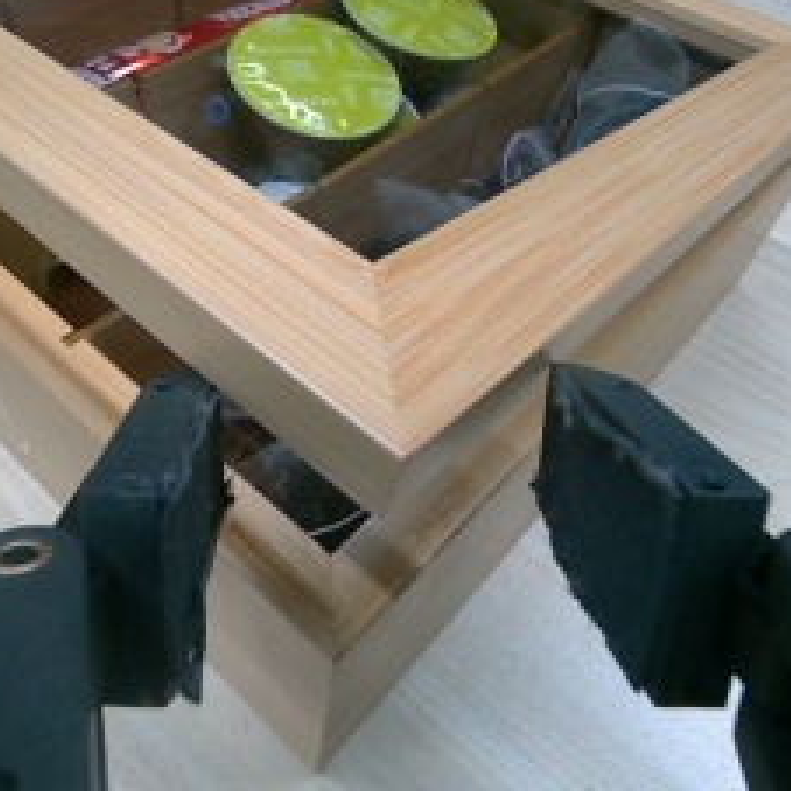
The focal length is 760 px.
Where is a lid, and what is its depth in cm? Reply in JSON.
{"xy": [316, 82], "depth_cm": 22.4}
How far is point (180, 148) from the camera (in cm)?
12.2
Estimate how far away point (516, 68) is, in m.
0.22
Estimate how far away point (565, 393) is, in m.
0.09
